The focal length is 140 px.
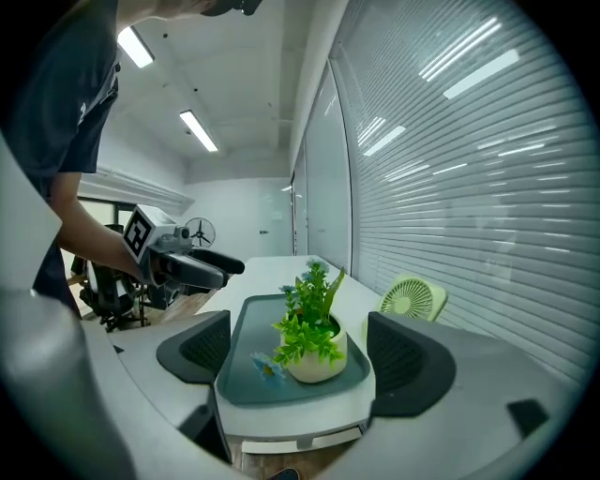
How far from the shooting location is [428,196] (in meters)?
0.269

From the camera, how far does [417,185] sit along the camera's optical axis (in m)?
0.300

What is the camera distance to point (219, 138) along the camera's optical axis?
2.466m

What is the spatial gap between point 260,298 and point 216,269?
0.293m

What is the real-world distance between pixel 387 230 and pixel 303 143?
1764 mm

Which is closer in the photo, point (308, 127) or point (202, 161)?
point (308, 127)

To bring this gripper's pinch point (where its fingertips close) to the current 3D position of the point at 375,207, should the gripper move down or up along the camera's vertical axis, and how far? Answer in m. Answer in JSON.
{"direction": "up", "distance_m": 0.183}

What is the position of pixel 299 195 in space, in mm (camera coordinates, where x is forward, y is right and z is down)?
(2164, 6, -712)

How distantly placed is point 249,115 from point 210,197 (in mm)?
2063

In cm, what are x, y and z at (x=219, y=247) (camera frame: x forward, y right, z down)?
(319.4, -192.5, 14.8)

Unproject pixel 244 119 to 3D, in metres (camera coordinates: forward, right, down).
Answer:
(2.053, -1.012, -2.242)

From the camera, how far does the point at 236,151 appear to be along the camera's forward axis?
3074 millimetres

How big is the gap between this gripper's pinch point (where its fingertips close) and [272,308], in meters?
0.292

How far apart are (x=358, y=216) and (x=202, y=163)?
13.437 ft

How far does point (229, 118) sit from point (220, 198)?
1782 mm

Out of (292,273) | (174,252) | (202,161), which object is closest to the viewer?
(174,252)

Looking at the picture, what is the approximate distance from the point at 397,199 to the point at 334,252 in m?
0.591

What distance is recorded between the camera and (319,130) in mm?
1032

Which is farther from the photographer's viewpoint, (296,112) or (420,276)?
(296,112)

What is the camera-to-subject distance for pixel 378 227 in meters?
0.504

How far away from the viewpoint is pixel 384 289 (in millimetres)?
468

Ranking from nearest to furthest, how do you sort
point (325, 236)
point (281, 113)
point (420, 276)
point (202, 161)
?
point (420, 276)
point (325, 236)
point (281, 113)
point (202, 161)

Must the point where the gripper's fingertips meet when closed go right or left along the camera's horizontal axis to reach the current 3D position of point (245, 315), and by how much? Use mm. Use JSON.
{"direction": "left", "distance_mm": 126}

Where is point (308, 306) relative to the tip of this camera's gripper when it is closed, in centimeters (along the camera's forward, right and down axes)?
(8.7, 2.1, 4.1)

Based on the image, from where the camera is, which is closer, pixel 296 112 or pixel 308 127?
pixel 308 127

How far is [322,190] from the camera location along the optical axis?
1.105 m

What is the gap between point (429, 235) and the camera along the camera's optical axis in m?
0.276
